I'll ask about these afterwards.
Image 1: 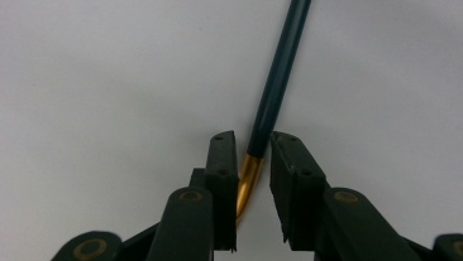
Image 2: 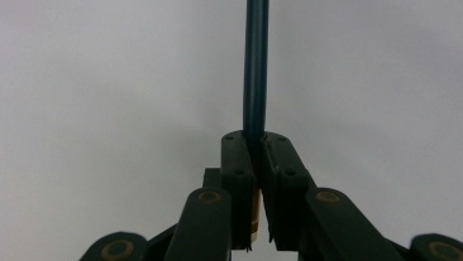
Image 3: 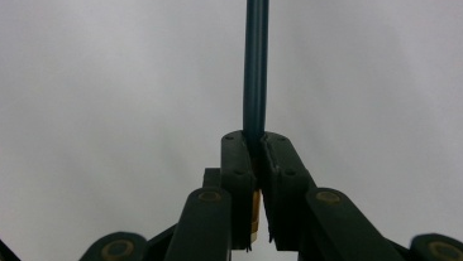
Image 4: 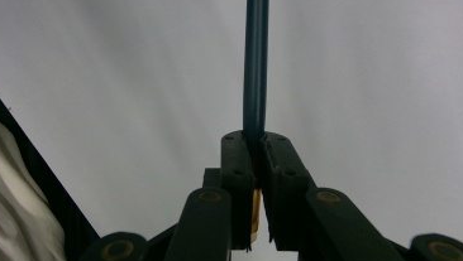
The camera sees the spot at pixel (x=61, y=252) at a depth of 27.6 centimeters.
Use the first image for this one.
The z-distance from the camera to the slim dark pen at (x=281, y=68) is 10.2 centimeters.
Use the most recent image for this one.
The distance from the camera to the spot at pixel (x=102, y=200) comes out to 19.2 centimeters.
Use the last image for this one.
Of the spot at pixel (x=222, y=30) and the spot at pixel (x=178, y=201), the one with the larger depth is the spot at pixel (x=178, y=201).
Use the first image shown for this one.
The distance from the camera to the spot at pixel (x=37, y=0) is 10.0 centimeters.
